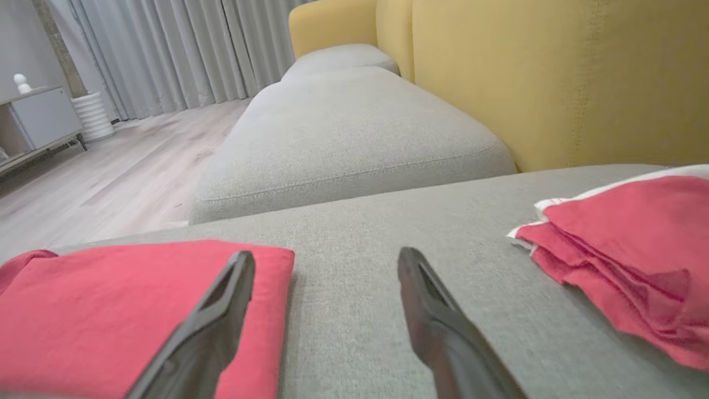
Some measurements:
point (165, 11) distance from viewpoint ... 319.0 cm
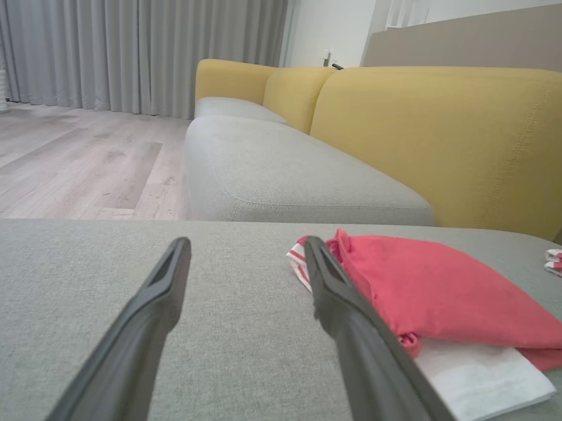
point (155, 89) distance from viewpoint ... 315.5 cm
